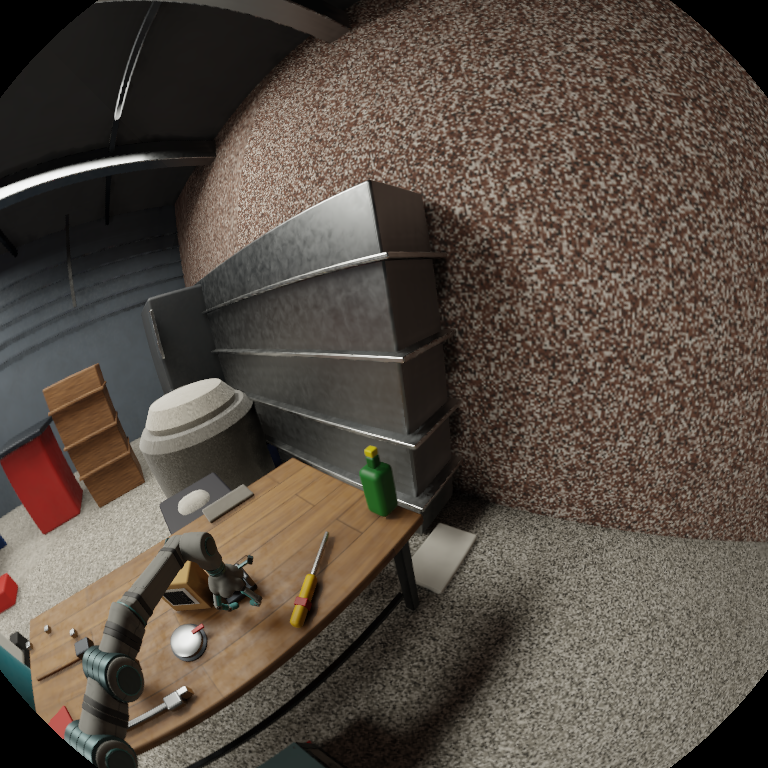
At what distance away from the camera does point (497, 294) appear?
1.402m

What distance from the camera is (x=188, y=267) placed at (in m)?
4.087

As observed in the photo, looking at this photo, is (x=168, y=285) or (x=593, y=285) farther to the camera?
(x=168, y=285)

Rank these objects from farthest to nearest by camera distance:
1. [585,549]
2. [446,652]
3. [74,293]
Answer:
1. [74,293]
2. [585,549]
3. [446,652]

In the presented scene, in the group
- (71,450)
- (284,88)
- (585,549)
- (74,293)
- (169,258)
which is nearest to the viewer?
(585,549)

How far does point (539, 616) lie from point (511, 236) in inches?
78.32

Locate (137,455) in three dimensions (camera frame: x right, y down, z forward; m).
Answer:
(-3.977, 1.154, 3.360)

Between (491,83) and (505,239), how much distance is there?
0.952 meters

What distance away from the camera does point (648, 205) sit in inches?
28.53

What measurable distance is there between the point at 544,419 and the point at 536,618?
1.135 meters

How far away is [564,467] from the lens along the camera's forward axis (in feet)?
4.855

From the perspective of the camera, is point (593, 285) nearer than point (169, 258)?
Yes

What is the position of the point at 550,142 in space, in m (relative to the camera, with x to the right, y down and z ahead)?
(0.803, -1.165, 0.876)

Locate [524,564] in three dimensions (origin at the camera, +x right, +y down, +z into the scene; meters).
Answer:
(0.849, 1.090, 1.362)

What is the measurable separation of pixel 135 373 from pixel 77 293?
193.4 centimetres

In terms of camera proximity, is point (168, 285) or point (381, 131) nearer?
point (381, 131)

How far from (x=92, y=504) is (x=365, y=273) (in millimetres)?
4371

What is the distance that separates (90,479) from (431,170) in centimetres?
451.2

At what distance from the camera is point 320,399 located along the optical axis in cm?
186.1

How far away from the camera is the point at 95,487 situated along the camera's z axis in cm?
207.1

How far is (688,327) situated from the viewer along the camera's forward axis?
79.6 cm

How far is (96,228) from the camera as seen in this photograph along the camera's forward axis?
8.994 feet

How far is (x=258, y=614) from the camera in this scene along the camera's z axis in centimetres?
64.1
